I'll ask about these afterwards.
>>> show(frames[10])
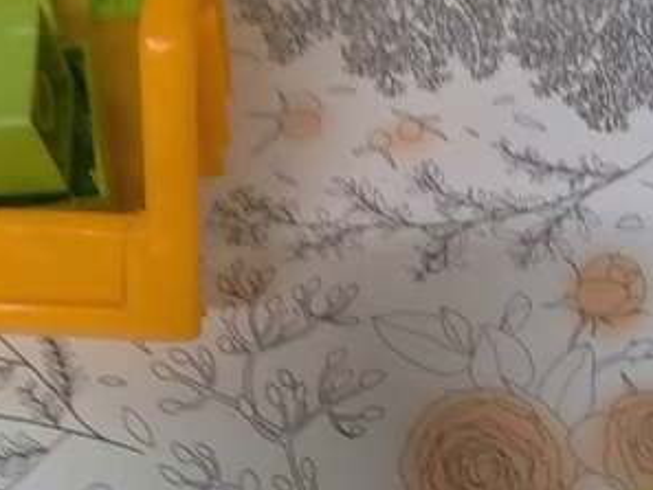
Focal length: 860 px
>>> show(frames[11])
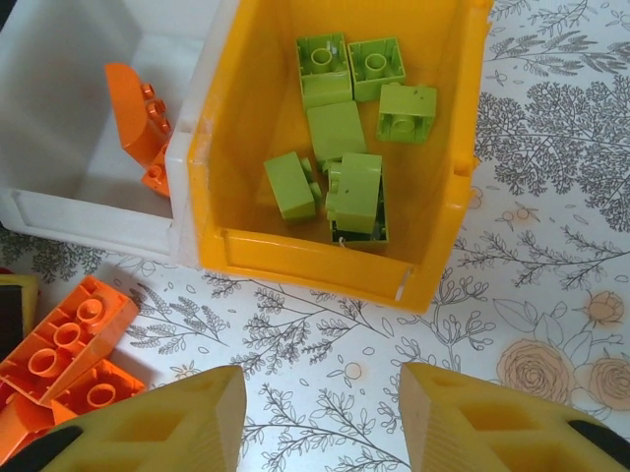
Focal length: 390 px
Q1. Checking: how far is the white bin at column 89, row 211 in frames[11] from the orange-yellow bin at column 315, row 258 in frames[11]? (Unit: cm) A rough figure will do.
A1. 12 cm

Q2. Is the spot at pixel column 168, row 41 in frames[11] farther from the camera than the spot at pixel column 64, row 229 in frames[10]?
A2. Yes

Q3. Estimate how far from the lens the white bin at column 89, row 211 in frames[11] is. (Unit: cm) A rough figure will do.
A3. 20 cm

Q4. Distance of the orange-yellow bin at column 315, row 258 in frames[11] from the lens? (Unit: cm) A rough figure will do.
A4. 19 cm

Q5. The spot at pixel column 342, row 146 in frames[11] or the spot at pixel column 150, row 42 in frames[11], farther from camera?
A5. The spot at pixel column 150, row 42 in frames[11]

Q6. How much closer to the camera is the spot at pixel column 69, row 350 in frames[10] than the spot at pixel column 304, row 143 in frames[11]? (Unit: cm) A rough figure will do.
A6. 4 cm

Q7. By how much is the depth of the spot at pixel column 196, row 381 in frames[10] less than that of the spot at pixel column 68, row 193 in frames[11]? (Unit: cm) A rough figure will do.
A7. 4 cm

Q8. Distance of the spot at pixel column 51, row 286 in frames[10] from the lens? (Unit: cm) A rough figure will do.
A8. 18 cm

